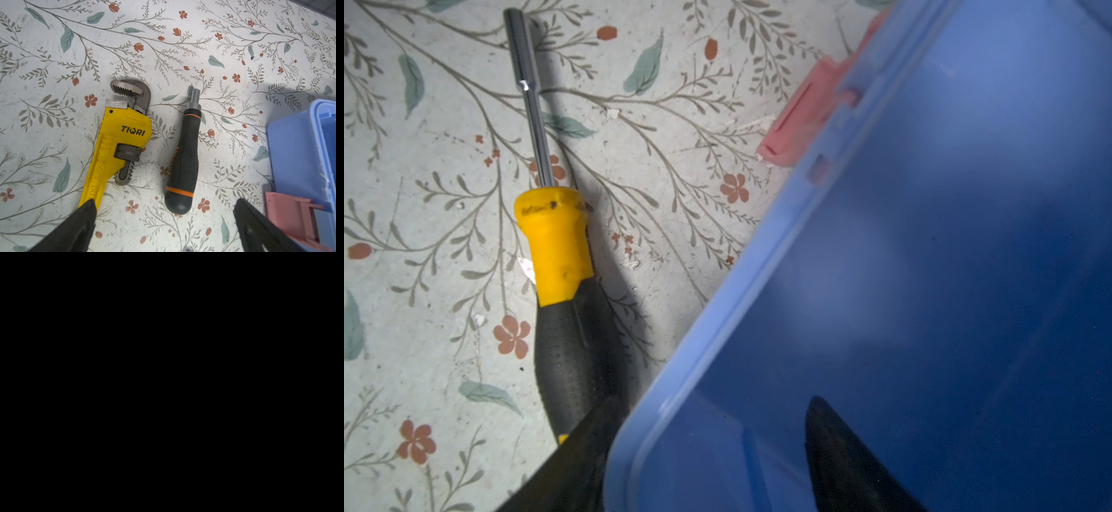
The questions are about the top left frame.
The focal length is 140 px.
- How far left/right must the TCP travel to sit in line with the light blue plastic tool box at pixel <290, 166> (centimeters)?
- Right: 17.3 cm
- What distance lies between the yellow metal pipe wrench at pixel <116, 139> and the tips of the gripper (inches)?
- 3.7 in
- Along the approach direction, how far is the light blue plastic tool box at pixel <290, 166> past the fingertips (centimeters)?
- 8.6 cm
